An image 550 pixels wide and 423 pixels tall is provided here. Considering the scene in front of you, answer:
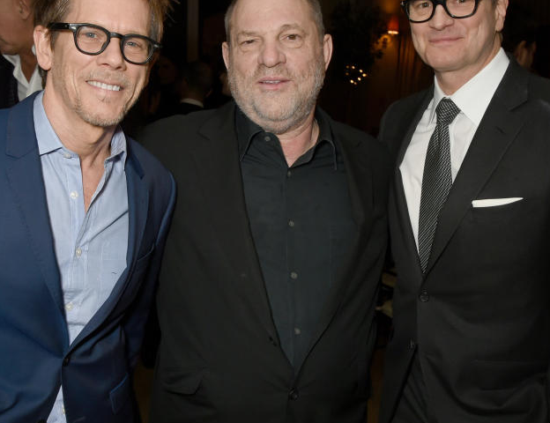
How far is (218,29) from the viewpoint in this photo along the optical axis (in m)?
8.98

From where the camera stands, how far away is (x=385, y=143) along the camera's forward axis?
210 cm

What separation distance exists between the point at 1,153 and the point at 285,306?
2.75 ft

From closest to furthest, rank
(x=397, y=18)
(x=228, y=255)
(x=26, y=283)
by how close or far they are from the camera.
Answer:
(x=26, y=283)
(x=228, y=255)
(x=397, y=18)

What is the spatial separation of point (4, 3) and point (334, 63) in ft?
21.5

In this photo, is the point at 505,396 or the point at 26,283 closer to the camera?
the point at 26,283

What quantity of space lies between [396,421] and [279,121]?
98 cm

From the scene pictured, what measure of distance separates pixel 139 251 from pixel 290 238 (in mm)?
437

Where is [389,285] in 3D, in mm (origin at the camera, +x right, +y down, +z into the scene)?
(746, 488, 4085)

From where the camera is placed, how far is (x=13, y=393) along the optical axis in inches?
54.1

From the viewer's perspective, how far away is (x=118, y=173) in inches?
63.2

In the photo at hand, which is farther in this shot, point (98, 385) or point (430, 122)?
point (430, 122)

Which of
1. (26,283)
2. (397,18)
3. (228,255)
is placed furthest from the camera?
(397,18)

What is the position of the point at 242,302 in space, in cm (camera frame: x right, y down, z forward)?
(-9, 25, 167)

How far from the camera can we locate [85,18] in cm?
147

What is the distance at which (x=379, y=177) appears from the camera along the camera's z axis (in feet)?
6.31

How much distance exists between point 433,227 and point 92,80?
3.26 feet

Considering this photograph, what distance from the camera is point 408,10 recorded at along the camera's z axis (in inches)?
72.6

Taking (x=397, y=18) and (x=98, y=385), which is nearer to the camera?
(x=98, y=385)

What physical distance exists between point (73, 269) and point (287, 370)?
63 centimetres

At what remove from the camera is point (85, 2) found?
1475mm

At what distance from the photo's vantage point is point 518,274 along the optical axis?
5.44 feet

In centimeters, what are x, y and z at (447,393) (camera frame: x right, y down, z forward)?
(48, 51, 175)
